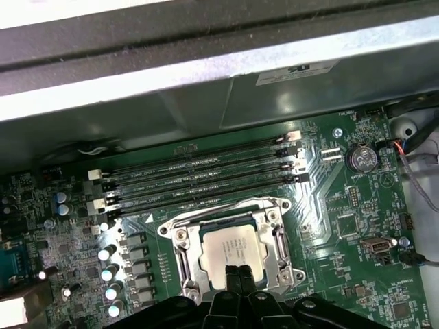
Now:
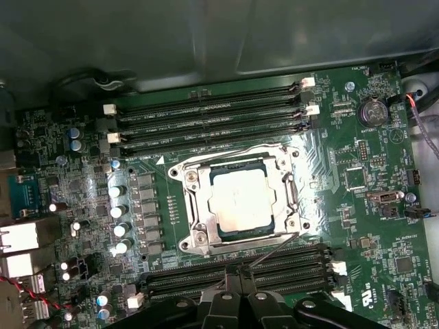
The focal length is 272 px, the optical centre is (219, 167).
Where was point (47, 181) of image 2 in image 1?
[36, 246]
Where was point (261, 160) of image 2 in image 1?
[251, 214]
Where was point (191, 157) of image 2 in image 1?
[179, 214]
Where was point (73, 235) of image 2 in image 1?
[65, 300]
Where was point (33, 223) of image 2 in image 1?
[22, 297]
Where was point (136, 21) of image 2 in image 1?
[110, 115]
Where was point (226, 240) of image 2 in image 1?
hidden
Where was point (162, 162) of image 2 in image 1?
[151, 220]
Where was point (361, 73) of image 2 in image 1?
[348, 118]
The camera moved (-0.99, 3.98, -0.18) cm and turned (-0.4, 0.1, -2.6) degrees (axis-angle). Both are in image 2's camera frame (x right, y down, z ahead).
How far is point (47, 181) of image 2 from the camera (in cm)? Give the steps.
In image 1: (36, 246)
Lens distortion: small
Corrected for the turn = (36, 246) rotated by (0.4, -0.1, 2.6) degrees = (32, 236)
Disparity in y = 236 − 181 = 55 px
Pixels from centre = 236 − 167 = 69 px
Depth = (focal length × move down − pixels from centre × move ahead) ÷ disparity = (272 × 3.98 − 69 × (-0.18)) ÷ 55 = (1082.56 − (-12.42)) ÷ 55 = 1094.98 ÷ 55 = 19.9 cm
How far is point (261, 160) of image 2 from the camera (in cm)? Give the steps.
In image 1: (251, 214)
Lens distortion: small
Corrected for the turn = (251, 214) rotated by (0.4, -0.1, 2.6) degrees = (248, 213)
Disparity in y = 213 − 160 = 53 px
Pixels from centre = 213 − 167 = 46 px
Depth = (focal length × move down − pixels from centre × move ahead) ÷ disparity = (272 × 3.98 − 46 × (-0.18)) ÷ 53 = (1082.56 − (-8.28)) ÷ 53 = 1090.84 ÷ 53 = 20.6 cm
